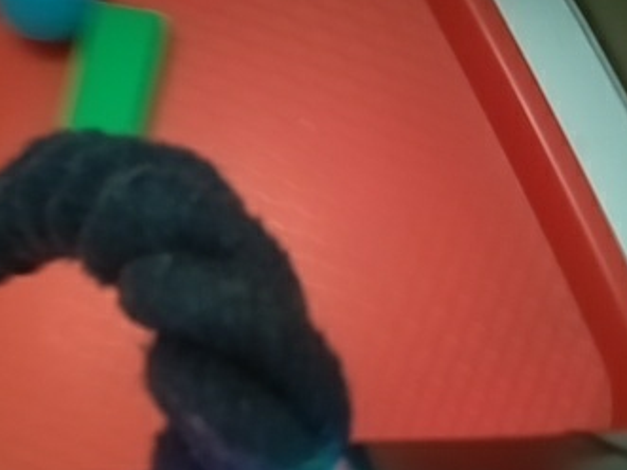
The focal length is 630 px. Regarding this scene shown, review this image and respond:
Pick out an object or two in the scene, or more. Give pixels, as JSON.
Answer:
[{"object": "dark twisted blue rope", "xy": [192, 279]}]

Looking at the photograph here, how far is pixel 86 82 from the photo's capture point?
25.2 centimetres

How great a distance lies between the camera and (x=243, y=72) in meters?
0.263

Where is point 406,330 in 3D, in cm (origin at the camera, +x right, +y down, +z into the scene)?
(3.7, 3.7, 24.7)

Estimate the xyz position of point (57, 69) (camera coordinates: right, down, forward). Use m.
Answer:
(-0.107, -0.070, 0.260)

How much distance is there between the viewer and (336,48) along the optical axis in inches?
10.53

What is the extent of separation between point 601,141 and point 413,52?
8.5 cm

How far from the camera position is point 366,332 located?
246 mm

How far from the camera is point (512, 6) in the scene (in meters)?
0.276

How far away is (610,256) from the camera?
244 mm

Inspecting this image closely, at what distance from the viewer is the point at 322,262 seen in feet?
0.822

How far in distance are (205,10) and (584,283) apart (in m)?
0.189

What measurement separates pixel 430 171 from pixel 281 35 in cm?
8.4

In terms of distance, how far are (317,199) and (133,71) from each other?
0.090 meters

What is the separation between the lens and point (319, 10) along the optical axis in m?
0.270
